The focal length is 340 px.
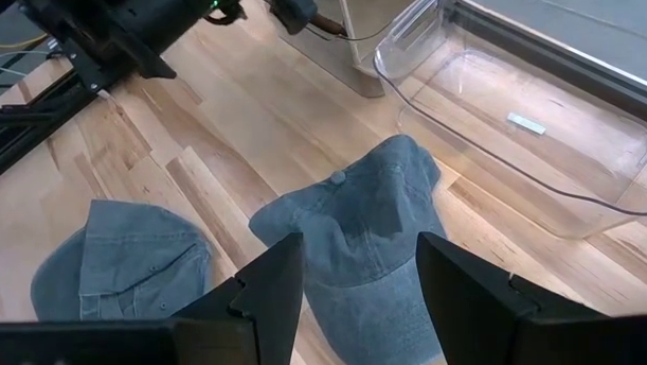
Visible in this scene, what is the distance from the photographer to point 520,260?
32.0cm

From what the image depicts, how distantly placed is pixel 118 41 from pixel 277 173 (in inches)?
8.32

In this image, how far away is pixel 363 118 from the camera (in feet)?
1.399

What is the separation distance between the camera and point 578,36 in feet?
1.192

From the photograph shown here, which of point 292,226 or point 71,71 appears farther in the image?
point 71,71

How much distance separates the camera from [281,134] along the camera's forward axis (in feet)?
1.474

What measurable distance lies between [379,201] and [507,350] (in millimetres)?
274

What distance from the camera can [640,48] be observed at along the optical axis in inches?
13.16

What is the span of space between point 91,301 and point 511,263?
45.1cm

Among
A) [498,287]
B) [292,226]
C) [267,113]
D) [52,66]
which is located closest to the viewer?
[498,287]

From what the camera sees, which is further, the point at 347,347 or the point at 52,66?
the point at 52,66

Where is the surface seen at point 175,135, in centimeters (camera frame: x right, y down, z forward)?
(-21.1, -6.7, 49.6)

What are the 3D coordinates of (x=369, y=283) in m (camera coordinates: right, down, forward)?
(0.040, 0.088, 0.296)

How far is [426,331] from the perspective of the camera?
0.276 m

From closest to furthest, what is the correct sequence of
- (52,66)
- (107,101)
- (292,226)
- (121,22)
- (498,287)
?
(498,287) → (121,22) → (292,226) → (107,101) → (52,66)

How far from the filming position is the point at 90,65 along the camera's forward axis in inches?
22.60

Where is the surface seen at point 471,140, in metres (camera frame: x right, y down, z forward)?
(0.165, -0.046, 0.378)

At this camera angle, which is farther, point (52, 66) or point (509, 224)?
point (52, 66)

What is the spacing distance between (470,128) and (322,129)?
0.175 meters

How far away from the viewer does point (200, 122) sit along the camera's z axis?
494 millimetres

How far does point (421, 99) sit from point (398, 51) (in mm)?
74

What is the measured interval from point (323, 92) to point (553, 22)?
279 mm

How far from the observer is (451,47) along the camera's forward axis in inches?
17.08
